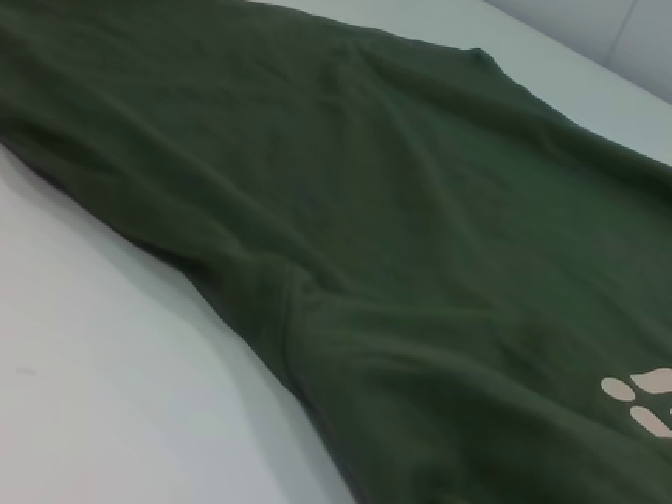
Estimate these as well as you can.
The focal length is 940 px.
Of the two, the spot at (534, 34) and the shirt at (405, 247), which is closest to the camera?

That would be the shirt at (405, 247).

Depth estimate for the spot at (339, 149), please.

Around 502 millimeters.

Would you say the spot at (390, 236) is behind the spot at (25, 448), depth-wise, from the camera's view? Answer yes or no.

Yes.

